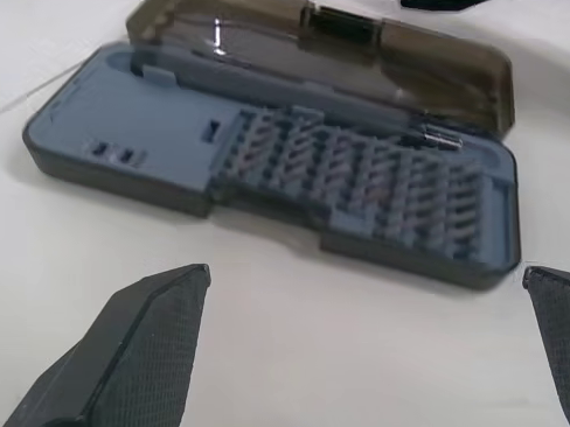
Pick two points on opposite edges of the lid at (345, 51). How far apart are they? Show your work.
Physical span: about 21.7 cm
Edges: (145, 0), (512, 95)
Apparent span = sqrt((512 - 145)^2 + (95 - 0)^2) = 379 px
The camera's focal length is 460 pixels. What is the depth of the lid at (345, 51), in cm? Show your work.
Distance from the camera = focal length * physical span / apparent span = 460 * 21.7 / 379 = 26.3 cm
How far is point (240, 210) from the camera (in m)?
0.197
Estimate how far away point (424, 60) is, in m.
0.274
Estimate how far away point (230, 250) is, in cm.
18.6
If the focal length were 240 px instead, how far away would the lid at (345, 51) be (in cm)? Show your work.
Distance from the camera = focal length * physical span / apparent span = 240 * 21.7 / 379 = 13.7 cm
